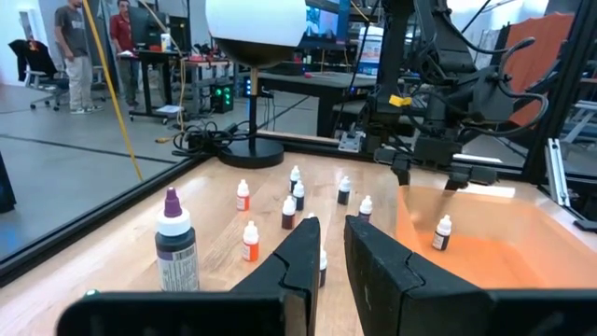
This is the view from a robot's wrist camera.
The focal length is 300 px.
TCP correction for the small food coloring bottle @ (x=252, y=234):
Left: 0.069 meters and down: 0.139 meters.
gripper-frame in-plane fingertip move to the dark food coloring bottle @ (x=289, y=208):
Left: 0.027 meters and down: 0.138 meters.
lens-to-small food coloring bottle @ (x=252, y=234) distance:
0.360 meters.
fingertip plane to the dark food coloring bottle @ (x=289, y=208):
0.284 meters.
